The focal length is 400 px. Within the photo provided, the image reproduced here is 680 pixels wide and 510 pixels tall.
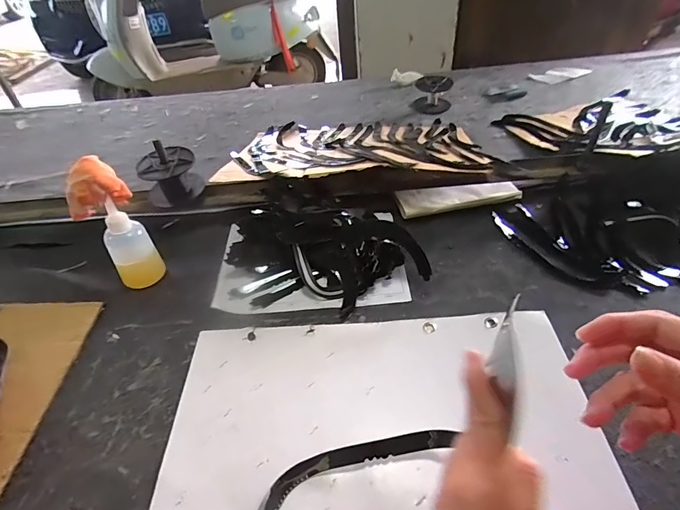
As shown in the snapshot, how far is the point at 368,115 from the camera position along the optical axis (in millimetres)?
1051

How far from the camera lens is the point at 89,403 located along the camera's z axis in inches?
19.51

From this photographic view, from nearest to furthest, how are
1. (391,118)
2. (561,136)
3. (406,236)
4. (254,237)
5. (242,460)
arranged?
(242,460)
(406,236)
(254,237)
(561,136)
(391,118)

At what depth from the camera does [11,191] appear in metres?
0.91

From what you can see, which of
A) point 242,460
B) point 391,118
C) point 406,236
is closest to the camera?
point 242,460

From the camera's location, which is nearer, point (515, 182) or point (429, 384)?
point (429, 384)

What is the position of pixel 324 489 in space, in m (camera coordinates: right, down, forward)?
(-0.016, 0.236, 0.404)

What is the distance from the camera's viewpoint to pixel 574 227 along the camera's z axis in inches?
26.88

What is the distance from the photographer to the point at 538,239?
659 millimetres

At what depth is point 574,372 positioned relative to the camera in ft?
0.87

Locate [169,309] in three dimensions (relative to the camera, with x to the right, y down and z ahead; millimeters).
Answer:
(-251, 80, 591)

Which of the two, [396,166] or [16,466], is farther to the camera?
[396,166]

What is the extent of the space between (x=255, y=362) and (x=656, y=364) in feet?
1.38

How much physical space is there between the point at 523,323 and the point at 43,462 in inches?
23.32

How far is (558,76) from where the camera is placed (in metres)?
1.23

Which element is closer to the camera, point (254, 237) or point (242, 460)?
point (242, 460)

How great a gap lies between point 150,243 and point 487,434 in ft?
1.82

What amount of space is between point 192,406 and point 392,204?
45.7 cm

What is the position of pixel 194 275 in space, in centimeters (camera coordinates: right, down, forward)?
(-23.5, 3.2, 64.8)

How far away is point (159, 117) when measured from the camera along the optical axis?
115.7 cm

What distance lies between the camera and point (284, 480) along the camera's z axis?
41.4 cm

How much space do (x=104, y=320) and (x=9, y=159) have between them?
30.87 inches

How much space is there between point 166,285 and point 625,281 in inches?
26.78
